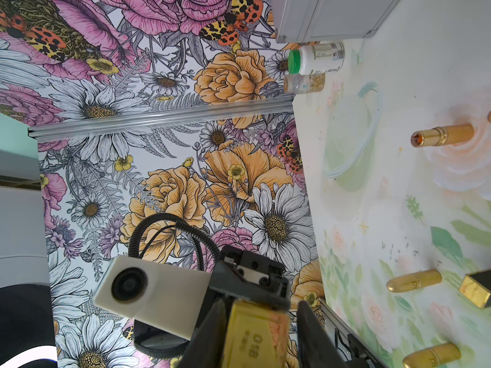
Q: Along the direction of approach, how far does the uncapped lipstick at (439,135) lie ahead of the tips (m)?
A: 0.161 metres
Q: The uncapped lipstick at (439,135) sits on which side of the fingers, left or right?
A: right
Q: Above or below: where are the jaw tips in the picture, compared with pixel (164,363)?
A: above
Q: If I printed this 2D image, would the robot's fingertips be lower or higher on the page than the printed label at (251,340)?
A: higher
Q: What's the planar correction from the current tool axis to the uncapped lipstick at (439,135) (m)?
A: 0.190 metres to the right, 0.040 metres up
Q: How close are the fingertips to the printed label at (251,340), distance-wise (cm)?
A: 1.6 centimetres
